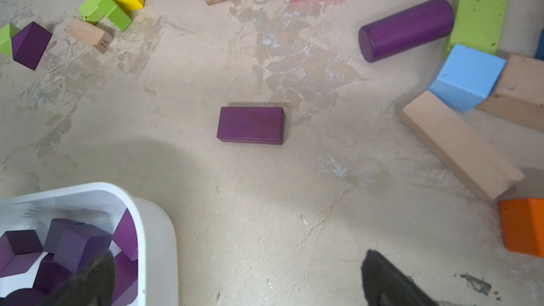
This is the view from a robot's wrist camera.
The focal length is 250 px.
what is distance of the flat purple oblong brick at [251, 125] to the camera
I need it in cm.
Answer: Estimated at 22.7 cm.
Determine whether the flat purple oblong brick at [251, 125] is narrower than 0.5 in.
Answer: No.
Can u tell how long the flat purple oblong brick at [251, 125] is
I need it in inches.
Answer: 2.3 in end to end.
